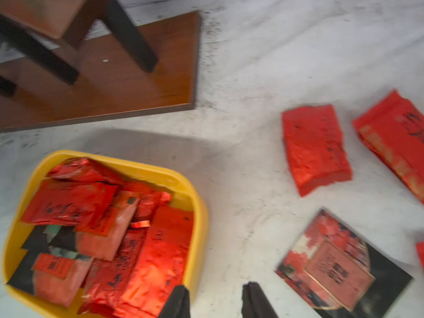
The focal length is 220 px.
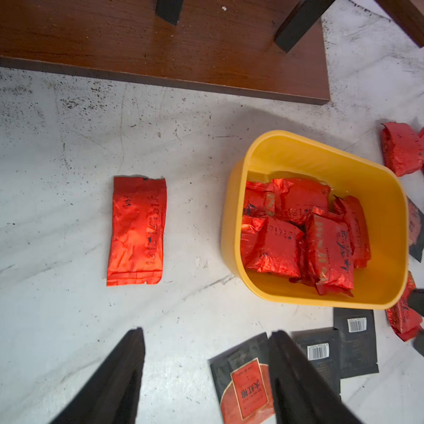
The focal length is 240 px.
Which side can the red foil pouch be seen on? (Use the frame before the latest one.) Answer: left
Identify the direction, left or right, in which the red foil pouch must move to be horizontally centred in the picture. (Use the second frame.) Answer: right
